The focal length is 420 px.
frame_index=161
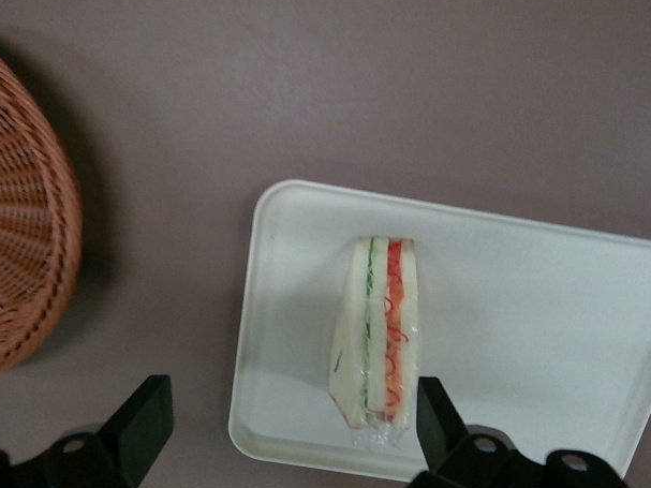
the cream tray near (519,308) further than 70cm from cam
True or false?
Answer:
False.
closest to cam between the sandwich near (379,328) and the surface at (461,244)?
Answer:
sandwich near (379,328)
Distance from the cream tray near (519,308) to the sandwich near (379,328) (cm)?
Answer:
14.2
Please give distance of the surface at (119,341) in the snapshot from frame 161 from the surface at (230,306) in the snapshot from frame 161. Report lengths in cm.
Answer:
10.9
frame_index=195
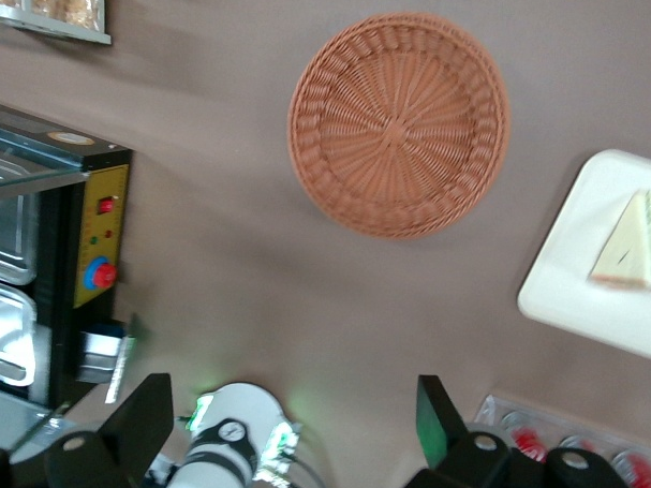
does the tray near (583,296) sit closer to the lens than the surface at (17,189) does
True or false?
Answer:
False.
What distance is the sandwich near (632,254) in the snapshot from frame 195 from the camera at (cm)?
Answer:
55.3
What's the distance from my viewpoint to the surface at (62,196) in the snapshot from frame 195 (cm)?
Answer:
58.5
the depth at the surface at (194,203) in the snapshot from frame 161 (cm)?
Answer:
34.7
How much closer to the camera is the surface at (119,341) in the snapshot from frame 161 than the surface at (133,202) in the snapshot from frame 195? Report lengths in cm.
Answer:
34.1
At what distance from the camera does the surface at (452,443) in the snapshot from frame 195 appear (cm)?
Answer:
11.1
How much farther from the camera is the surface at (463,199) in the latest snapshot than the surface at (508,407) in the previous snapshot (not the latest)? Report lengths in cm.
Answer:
19.0
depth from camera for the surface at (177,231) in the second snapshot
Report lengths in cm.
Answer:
72.3
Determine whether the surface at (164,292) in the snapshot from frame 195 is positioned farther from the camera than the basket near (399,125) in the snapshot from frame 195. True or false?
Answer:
True.
